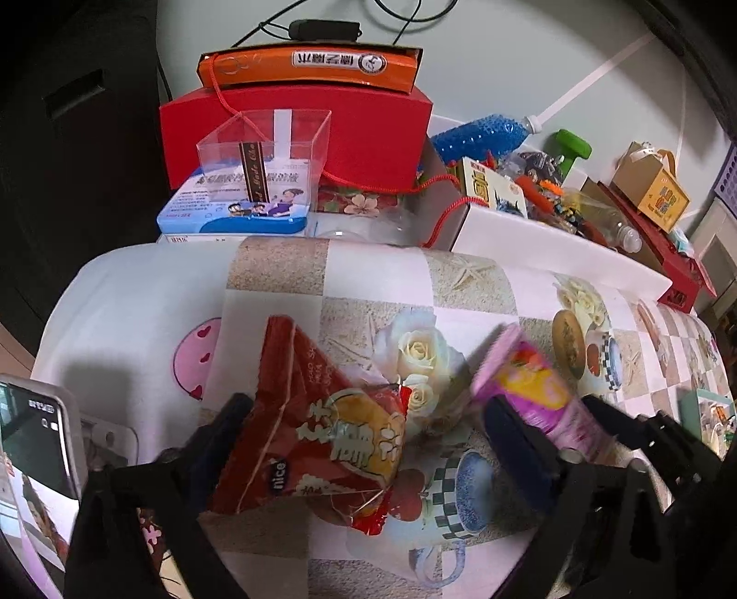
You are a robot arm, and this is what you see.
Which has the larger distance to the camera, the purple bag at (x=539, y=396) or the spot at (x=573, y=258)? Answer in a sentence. Looking at the purple bag at (x=539, y=396) and the spot at (x=573, y=258), the one further back is the spot at (x=573, y=258).
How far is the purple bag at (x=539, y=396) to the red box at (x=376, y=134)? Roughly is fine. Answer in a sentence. The actual distance between the purple bag at (x=539, y=396) and the red box at (x=376, y=134) is close to 27 cm.
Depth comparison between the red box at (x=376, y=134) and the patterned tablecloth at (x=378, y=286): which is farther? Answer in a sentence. Between the red box at (x=376, y=134) and the patterned tablecloth at (x=378, y=286), the more distant from the lens is the red box.
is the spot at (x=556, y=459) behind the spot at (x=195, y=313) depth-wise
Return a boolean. False
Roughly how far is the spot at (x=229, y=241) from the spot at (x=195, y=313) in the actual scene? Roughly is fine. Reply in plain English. Straight-line distance, the spot at (x=229, y=241) to the spot at (x=195, y=313): 7 cm.
